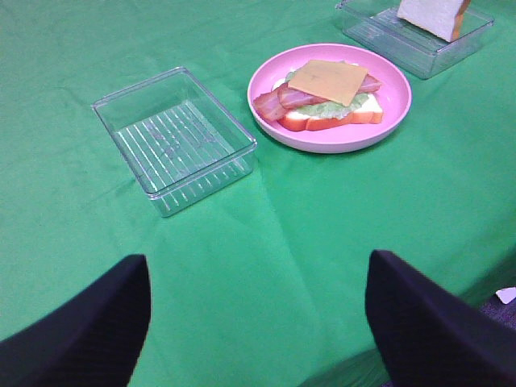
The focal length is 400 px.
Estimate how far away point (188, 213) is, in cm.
44.5
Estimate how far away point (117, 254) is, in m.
0.417
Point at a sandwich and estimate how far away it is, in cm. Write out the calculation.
Pixel: (326, 94)
Opposite edges: (255, 98), (376, 91)
Span in pixels = sqrt((376 - 255)^2 + (98 - 91)^2) = 121 px
Physical span: about 15.9 cm
Distance from the camera = focal length * physical span / span in pixels = 400 * 15.9 / 121 = 52.6 cm
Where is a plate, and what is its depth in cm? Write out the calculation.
Pixel: (350, 137)
Opposite edges: (247, 98), (411, 98)
Span in pixels = 411 - 247 = 164 px
Physical span: about 20.8 cm
Distance from the camera = focal length * physical span / span in pixels = 400 * 20.8 / 164 = 50.7 cm
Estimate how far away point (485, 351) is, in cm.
6.9
